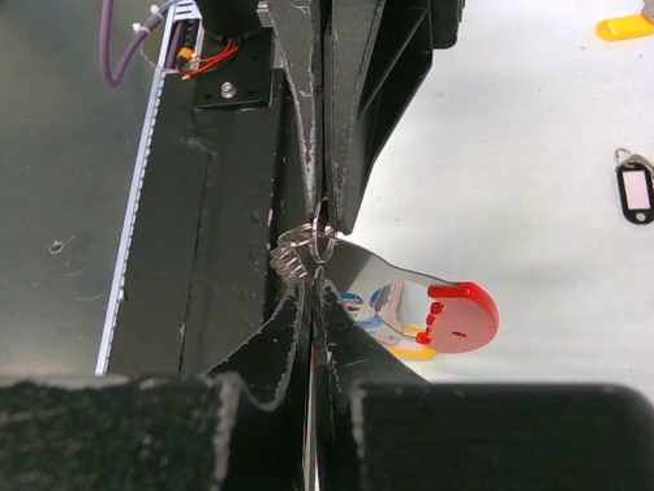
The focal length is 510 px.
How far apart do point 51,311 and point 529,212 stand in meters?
0.377

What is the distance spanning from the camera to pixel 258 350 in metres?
0.092

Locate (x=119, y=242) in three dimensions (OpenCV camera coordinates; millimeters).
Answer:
(-171, -2, 414)

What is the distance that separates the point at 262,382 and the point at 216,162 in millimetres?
372

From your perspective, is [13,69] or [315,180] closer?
[315,180]

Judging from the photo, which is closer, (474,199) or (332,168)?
(332,168)

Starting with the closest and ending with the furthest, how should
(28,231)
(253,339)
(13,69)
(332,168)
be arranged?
(253,339), (332,168), (28,231), (13,69)

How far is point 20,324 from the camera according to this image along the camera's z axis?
1.317ft

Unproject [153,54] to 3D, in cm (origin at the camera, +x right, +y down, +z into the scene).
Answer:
(-17.2, -18.9, 49.2)

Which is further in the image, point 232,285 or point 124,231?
point 124,231

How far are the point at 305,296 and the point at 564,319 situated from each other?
0.273 m

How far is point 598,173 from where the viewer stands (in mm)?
377

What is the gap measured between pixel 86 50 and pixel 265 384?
54.1 centimetres

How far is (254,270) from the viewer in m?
0.384

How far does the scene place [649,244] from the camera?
0.352m

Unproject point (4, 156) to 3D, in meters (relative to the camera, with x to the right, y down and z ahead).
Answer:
(-0.307, -0.084, 0.473)

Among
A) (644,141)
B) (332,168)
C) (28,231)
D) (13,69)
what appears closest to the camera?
(332,168)

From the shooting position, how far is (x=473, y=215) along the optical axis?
1.247ft

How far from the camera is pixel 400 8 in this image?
0.542 ft

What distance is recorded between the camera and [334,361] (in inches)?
3.40

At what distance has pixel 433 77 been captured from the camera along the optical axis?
432mm

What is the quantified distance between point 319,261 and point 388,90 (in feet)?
0.211

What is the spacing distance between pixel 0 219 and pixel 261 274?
0.255 m
